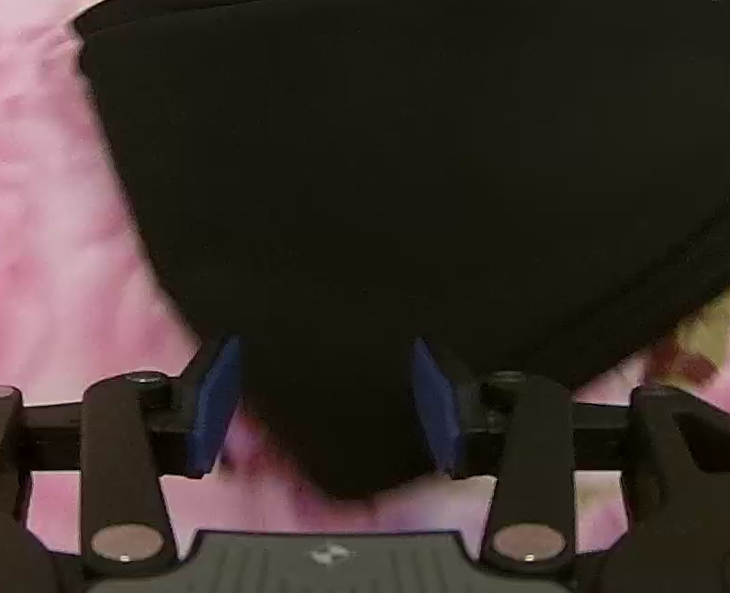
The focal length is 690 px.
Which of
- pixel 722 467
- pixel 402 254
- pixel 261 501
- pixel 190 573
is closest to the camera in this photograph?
pixel 190 573

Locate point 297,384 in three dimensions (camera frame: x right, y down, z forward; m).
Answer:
(-0.020, 0.026, 0.203)

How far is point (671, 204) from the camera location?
0.838 feet

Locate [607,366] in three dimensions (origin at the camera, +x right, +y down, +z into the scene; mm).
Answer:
(86, 27, 236)

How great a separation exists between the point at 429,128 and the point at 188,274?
110 millimetres

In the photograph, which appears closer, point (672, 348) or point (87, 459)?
point (87, 459)

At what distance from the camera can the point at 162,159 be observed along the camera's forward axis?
23.8 cm

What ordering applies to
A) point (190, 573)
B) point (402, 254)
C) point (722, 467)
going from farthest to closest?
point (402, 254)
point (722, 467)
point (190, 573)

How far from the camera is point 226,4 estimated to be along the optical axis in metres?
0.275

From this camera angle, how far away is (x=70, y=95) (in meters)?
0.267

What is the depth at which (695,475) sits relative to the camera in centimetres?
7.3

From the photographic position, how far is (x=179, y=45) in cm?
25.9

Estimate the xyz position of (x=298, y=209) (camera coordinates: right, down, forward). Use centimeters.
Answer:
(-2.3, -3.0, 23.5)

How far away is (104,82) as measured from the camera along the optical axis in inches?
9.77

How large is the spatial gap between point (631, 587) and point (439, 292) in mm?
170

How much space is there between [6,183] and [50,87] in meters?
0.056

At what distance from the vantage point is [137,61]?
252mm

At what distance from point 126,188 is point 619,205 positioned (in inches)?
7.41

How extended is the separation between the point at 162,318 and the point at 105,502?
159 millimetres

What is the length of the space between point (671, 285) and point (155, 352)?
187 mm

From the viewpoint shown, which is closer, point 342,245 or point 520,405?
point 520,405

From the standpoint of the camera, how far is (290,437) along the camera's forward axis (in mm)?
198
